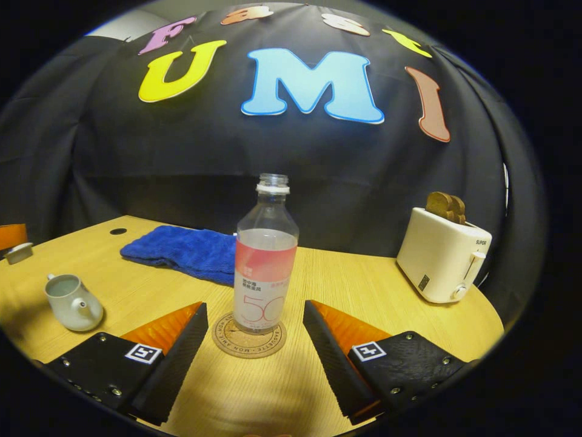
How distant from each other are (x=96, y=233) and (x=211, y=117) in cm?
53.7

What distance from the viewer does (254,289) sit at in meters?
0.16

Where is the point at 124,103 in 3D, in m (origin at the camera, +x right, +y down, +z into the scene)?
(-0.573, -0.506, 0.382)

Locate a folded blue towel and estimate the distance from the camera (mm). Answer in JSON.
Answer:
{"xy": [182, 249], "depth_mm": 306}

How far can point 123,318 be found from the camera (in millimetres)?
143

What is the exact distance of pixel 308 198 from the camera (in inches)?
17.68

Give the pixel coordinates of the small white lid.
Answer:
[18,252]

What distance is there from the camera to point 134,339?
58mm

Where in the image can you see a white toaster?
(441,255)

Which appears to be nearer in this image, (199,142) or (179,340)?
(179,340)

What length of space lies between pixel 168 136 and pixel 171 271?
0.43m

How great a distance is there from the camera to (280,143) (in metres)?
0.42

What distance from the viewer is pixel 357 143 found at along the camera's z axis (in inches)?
15.72

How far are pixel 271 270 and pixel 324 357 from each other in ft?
0.30

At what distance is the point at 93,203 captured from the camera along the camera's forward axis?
0.51 meters

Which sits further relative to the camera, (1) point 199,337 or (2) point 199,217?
(2) point 199,217

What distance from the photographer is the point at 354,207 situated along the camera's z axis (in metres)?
0.44

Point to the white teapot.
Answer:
[71, 301]

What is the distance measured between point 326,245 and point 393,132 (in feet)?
1.19

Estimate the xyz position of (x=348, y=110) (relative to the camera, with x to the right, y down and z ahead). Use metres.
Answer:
(0.150, -0.286, 0.378)

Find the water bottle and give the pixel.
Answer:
(265, 255)

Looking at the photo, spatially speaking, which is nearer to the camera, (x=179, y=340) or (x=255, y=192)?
(x=179, y=340)

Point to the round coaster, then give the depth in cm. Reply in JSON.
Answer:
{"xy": [249, 340], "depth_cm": 17.0}
